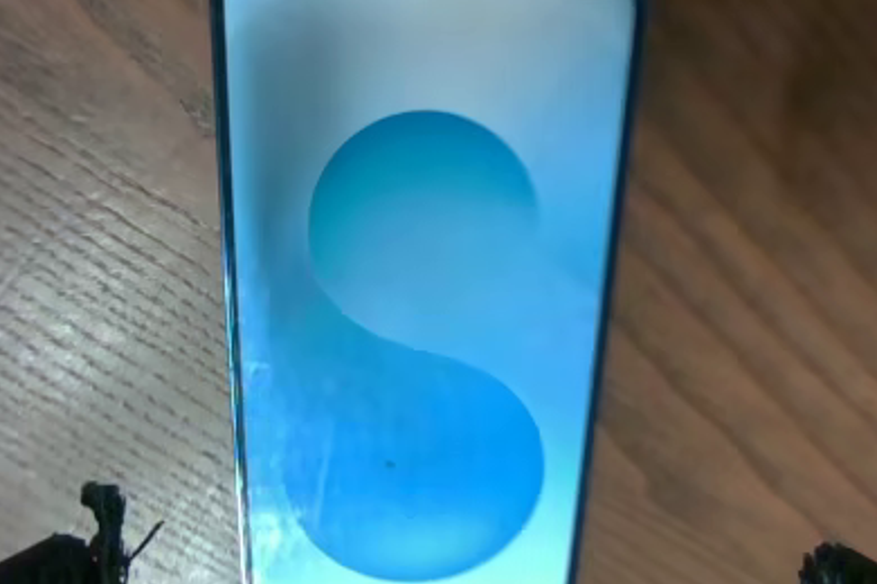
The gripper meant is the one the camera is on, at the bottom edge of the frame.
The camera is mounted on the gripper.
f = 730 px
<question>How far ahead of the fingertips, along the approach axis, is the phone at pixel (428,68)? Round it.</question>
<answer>7 centimetres</answer>
